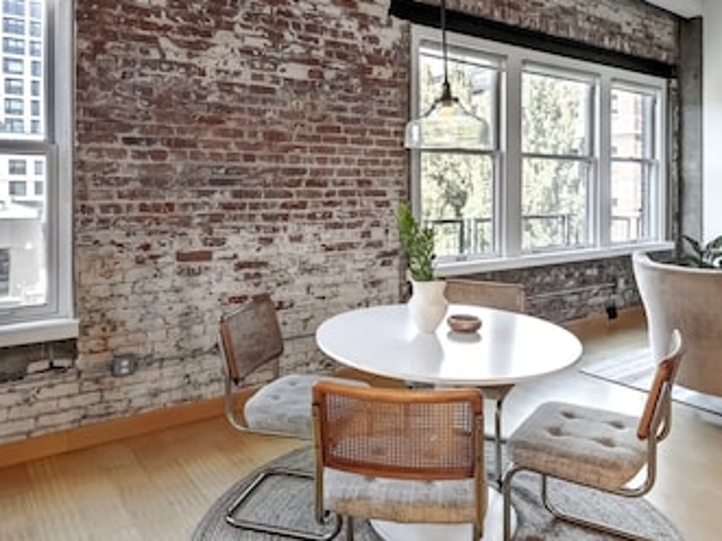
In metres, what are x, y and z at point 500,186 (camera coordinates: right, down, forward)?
(1.22, -0.74, 4.93)

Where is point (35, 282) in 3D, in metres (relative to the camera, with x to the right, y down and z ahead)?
(-1.69, 0.04, 3.18)

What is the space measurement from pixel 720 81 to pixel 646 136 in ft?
3.06

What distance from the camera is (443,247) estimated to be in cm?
473

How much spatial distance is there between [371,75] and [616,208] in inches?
134

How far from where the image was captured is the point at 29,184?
3.09m

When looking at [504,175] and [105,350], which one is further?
[504,175]

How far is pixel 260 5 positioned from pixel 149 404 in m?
2.44

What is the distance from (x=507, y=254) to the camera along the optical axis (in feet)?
16.4

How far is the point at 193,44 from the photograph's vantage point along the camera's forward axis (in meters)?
3.28

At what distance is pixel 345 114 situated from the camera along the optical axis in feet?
12.9

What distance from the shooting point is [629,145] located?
241 inches

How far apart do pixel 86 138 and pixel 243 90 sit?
926 mm

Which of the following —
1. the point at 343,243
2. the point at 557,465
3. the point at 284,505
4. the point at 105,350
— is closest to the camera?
the point at 557,465

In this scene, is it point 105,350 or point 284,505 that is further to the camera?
point 105,350

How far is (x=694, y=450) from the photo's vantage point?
3.18 m

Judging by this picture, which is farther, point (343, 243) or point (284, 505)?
point (343, 243)

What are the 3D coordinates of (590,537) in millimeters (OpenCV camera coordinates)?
(933, 1064, 2438)

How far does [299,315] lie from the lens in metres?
3.92

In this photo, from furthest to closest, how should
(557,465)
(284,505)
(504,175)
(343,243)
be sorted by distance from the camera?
(504,175) → (343,243) → (284,505) → (557,465)

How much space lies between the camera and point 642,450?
211cm

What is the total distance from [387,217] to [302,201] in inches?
28.1

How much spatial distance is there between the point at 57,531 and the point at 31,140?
183 cm
